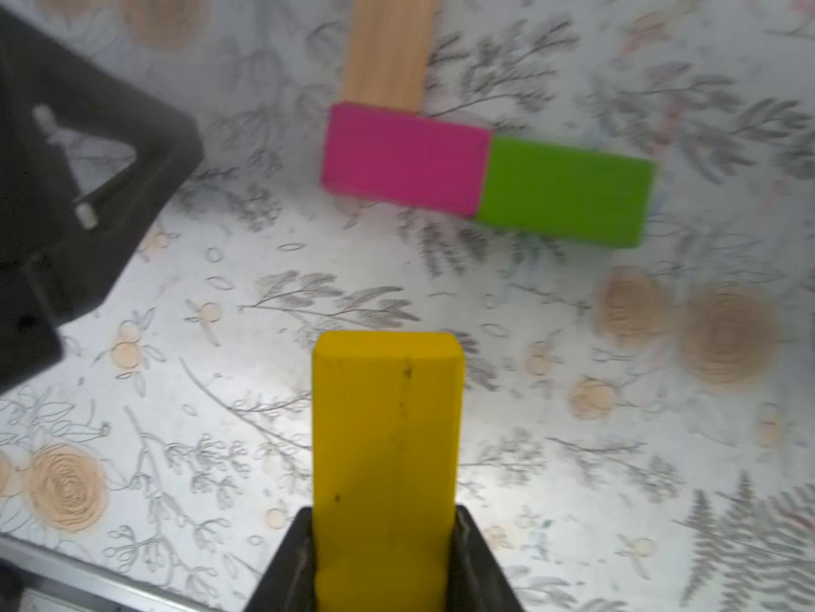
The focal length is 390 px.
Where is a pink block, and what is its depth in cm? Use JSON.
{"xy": [401, 158], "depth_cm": 14.5}
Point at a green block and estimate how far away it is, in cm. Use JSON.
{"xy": [557, 190], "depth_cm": 14.4}
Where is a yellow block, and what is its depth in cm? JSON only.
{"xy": [389, 380], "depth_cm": 7.6}
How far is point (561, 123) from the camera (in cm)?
15.7
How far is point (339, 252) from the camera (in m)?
0.164
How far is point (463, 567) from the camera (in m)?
0.076
